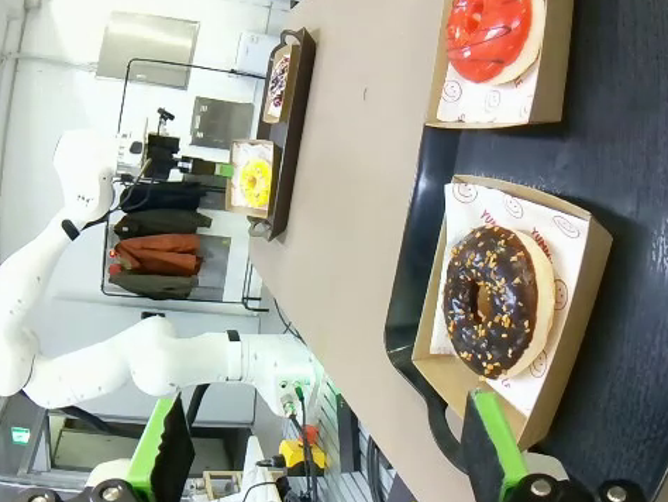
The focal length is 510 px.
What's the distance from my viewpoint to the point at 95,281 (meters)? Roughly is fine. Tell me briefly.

It's about 4.00 m away.

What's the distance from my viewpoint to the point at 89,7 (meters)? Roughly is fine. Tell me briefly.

It's about 3.41 m away.

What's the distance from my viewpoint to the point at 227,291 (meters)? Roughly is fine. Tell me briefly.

It's about 4.45 m away.

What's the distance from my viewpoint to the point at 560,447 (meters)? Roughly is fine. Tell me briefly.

It's about 0.27 m away.

